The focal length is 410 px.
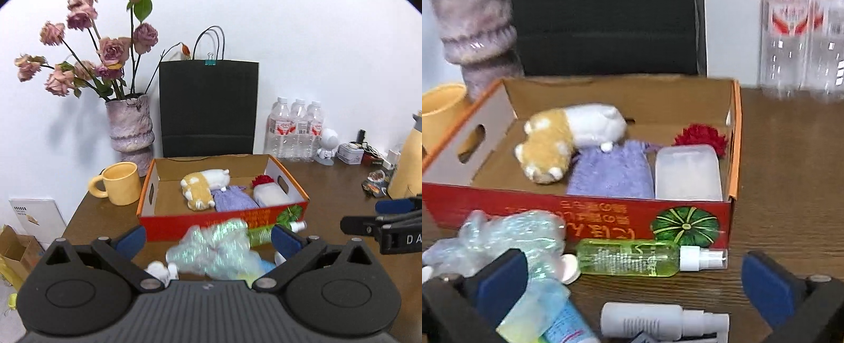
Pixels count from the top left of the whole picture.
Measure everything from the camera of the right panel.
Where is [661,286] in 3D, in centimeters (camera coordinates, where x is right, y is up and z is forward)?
(2.4, -9.9, 34.2)

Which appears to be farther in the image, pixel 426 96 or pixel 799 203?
pixel 426 96

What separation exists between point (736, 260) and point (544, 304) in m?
0.173

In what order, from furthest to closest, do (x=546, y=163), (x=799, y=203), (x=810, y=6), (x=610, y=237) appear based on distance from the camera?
1. (x=810, y=6)
2. (x=546, y=163)
3. (x=799, y=203)
4. (x=610, y=237)

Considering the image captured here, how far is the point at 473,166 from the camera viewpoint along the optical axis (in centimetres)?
48.9

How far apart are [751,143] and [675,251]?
0.217 meters

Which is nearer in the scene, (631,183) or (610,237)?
(610,237)

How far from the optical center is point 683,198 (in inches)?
14.72

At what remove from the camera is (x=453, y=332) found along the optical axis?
6.7 cm

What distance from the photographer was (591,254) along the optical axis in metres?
0.341

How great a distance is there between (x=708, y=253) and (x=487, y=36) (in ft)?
1.448

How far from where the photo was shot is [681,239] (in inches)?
13.73

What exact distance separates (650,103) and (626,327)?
0.314m

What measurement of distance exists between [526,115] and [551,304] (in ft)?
1.144

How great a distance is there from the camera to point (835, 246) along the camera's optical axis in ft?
1.137

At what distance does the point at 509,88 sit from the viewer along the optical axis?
0.555m

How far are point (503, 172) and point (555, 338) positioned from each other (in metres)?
0.262

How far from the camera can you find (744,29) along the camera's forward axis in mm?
566

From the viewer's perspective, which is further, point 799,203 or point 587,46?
point 587,46

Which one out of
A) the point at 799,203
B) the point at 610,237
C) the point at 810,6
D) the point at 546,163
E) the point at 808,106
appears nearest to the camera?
the point at 610,237

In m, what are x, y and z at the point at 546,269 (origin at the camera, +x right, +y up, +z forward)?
(-0.068, -0.078, 0.310)

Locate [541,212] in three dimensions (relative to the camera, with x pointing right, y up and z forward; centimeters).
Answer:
(-7.7, -3.5, 33.5)

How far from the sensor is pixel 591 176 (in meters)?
0.449
